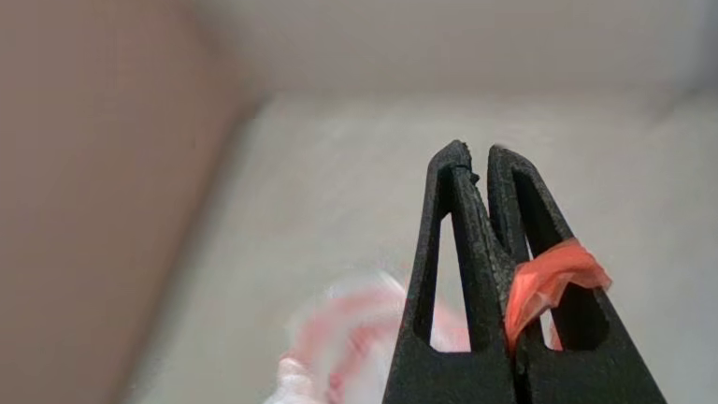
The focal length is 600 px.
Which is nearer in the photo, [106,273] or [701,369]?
[701,369]

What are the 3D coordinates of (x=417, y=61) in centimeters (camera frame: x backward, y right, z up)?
(-127.9, 12.6, 30.0)

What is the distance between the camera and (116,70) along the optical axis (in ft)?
3.677

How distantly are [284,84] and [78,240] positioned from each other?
0.598 m

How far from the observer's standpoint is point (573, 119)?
1.242 metres

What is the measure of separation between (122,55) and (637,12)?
36.86 inches

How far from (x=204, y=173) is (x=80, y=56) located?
374 mm

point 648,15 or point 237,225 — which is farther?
point 237,225

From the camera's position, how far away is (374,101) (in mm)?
1408

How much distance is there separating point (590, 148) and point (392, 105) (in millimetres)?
465

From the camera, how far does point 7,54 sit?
92.5 centimetres

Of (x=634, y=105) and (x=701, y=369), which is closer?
(x=701, y=369)

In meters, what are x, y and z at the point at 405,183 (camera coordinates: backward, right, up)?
(-1.271, 0.099, 0.038)

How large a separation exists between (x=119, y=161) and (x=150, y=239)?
0.537 ft

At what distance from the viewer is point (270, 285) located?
47.72 inches

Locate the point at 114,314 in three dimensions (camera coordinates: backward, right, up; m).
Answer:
(-1.110, -0.418, -0.195)

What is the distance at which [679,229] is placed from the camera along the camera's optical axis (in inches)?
40.19

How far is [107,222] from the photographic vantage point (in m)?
1.098

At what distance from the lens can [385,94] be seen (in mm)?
1381

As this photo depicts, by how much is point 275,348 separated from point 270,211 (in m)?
0.321

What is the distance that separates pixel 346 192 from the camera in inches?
51.27
